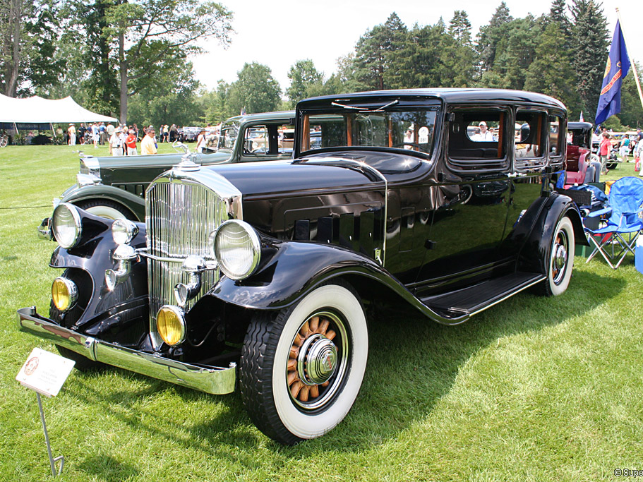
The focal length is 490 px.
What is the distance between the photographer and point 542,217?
474 centimetres

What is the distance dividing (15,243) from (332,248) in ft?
21.5

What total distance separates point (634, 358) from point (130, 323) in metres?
3.57

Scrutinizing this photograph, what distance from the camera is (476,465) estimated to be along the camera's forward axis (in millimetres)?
2490

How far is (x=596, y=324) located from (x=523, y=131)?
1.89m

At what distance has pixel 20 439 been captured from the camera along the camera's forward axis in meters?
2.71

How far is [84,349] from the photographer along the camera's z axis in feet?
8.44

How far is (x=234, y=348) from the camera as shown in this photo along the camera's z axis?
9.98 ft

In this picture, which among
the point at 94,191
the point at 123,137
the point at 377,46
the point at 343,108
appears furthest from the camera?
the point at 377,46

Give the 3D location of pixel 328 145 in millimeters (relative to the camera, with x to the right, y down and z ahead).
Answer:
(63, -862, 4367)

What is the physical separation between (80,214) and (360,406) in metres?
2.30

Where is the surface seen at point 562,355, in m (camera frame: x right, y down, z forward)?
(1.83, 0.87, 3.69)

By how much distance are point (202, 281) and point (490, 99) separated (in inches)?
112

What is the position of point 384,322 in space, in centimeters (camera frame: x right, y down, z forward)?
(56, 73, 432)

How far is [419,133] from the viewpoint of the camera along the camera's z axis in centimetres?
383

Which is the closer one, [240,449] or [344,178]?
[240,449]

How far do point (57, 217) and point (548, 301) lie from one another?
4386 mm

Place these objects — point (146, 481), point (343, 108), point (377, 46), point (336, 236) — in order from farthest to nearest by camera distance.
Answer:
point (377, 46) → point (343, 108) → point (336, 236) → point (146, 481)

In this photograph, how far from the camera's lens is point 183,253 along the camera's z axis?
9.51 feet

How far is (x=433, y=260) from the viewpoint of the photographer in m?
4.00

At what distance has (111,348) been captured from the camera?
2469 mm

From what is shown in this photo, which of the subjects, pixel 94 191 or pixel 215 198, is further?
pixel 94 191

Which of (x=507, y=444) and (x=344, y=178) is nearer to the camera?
(x=507, y=444)
